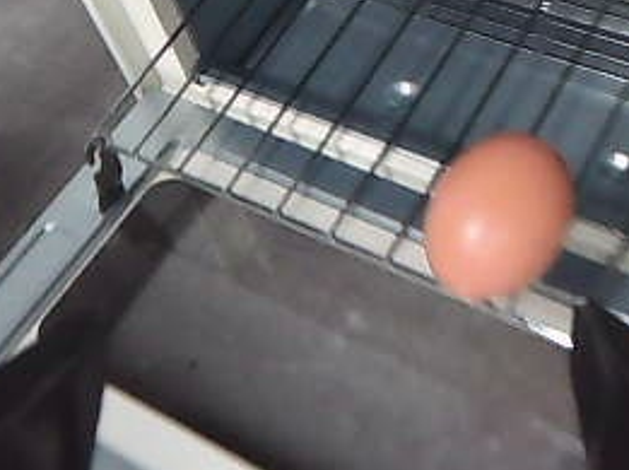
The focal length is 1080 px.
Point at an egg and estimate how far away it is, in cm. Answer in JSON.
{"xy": [500, 206], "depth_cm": 34.0}
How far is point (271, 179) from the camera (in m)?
0.48
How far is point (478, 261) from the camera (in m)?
0.34
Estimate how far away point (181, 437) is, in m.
0.39
